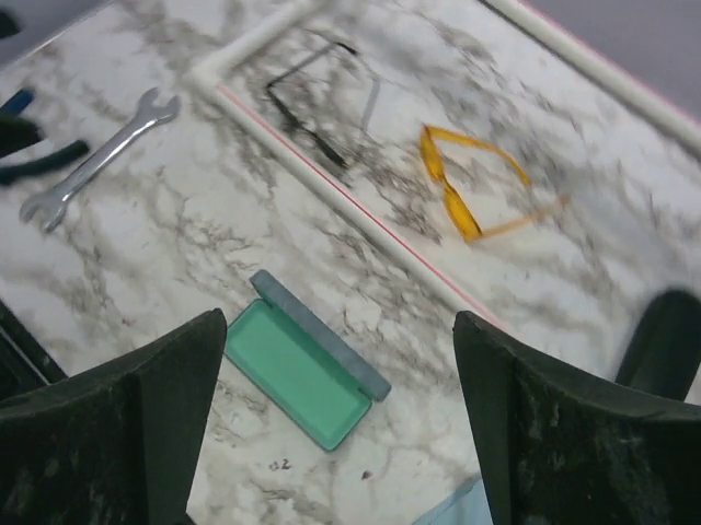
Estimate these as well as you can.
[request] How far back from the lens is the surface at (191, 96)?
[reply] That's 539 mm.
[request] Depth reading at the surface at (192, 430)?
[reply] I'd estimate 120 mm.
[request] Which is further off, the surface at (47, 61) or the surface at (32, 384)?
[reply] The surface at (47, 61) is the more distant one.
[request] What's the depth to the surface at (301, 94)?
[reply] It's roughly 546 mm from the lens.
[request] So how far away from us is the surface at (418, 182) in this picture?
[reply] Maybe 516 mm.
